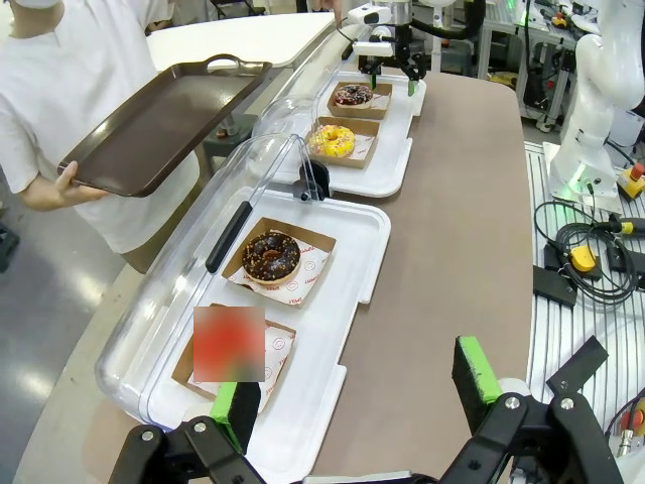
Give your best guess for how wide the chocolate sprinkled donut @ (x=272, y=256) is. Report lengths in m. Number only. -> 0.093
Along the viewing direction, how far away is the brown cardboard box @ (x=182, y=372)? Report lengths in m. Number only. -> 0.470
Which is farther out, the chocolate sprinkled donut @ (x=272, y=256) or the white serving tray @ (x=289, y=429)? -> chocolate sprinkled donut
